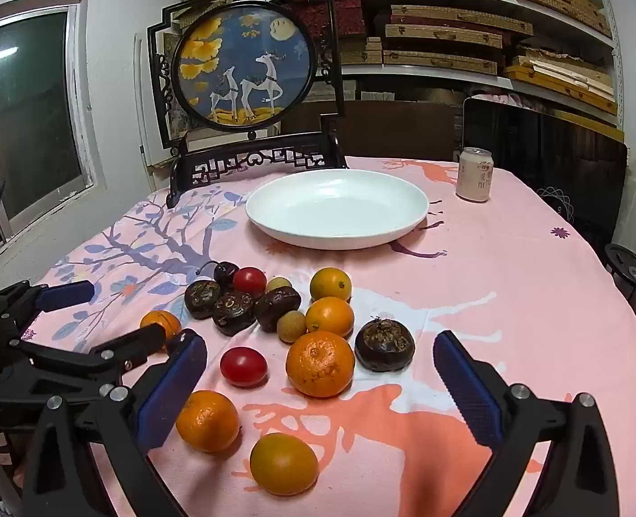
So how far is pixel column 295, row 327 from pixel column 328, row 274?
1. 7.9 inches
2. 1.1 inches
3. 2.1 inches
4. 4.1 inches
3.
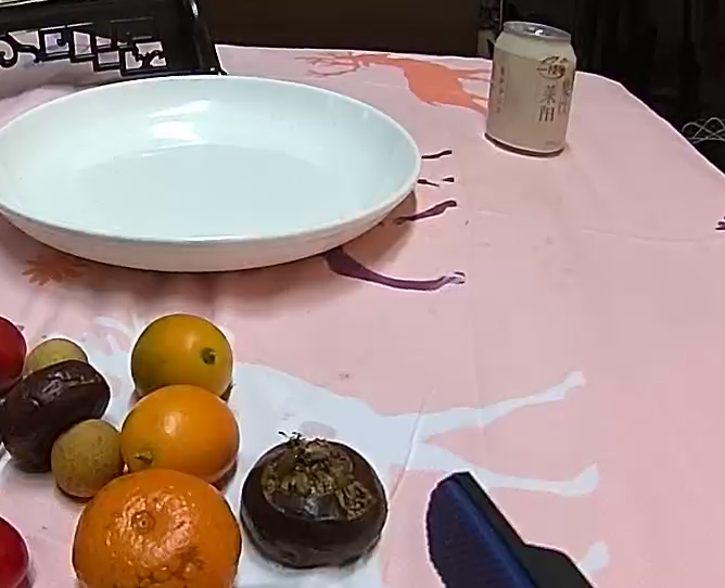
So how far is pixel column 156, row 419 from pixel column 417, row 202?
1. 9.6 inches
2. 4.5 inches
1.
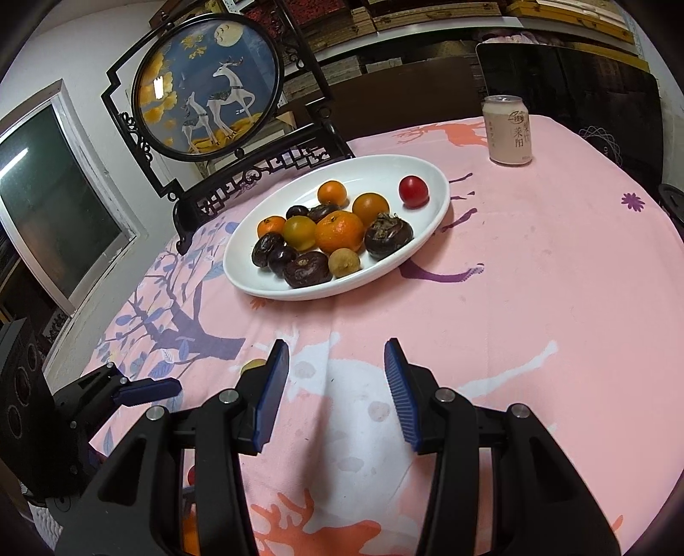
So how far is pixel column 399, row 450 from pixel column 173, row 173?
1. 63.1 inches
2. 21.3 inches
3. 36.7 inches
1.
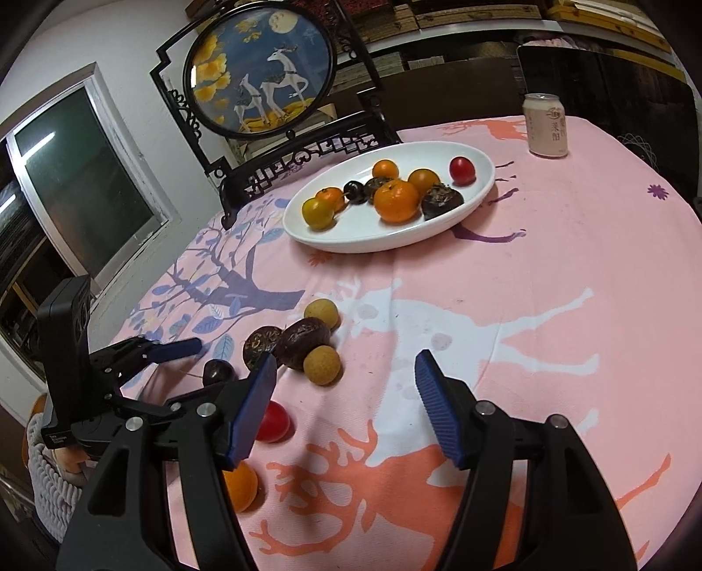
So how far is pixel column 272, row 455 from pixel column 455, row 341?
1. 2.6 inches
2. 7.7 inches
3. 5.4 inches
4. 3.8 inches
3.
